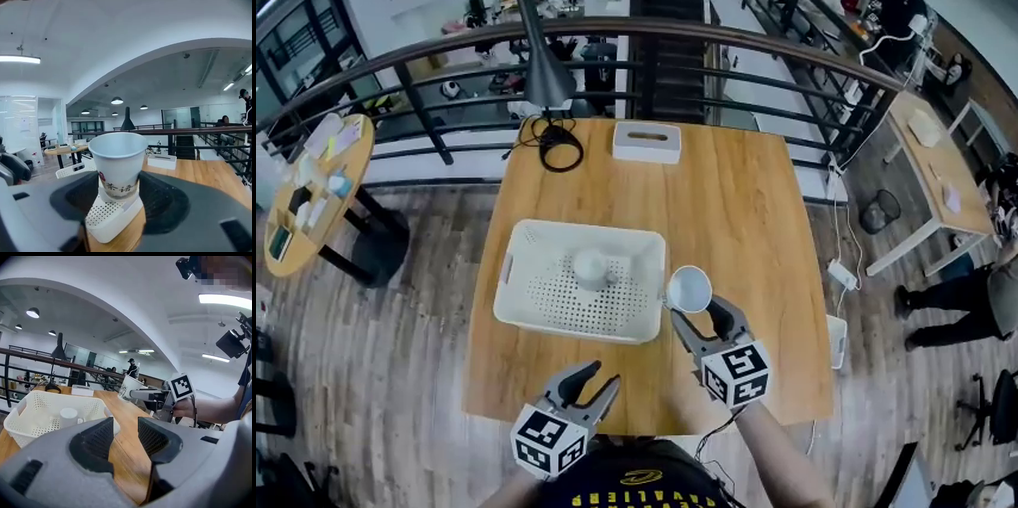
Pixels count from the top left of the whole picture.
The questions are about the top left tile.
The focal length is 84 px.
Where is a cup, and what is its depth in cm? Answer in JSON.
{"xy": [117, 162], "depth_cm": 6.0}
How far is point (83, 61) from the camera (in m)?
2.067
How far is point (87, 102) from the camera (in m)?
5.470
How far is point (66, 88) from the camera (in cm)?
279.5
